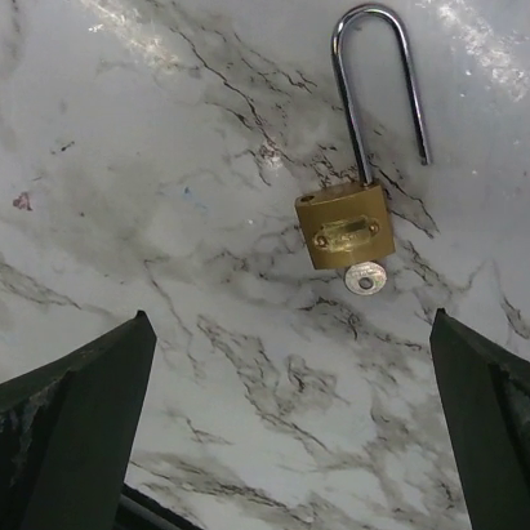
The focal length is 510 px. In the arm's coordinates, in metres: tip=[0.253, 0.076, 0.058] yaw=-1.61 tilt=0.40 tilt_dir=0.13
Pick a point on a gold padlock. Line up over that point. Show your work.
Gold padlock: pixel (346, 215)
Where the gripper would land: (302, 256)
Offset right in the image ≈ 0.016 m
Offset up in the image ≈ 0.022 m
Image right, in the arm's axes = (cos(yaw), sin(yaw)) = (cos(-1.61), sin(-1.61)) = (-0.039, -0.999)
Image up, in the arm's axes = (-sin(yaw), cos(yaw)) = (0.999, -0.039)
Move = offset right × image right + offset up × image up = 0.016 × (-0.039, -0.999) + 0.022 × (0.999, -0.039) = (0.021, -0.017) m
Goal = tip + move = (0.253, 0.076) + (0.021, -0.017) = (0.274, 0.059) m
Length of the move = √(0.021² + (-0.017)²) = 0.027 m
Lined up to begin with (within 0.02 m)? 0.027 ≥ 0.02, so no
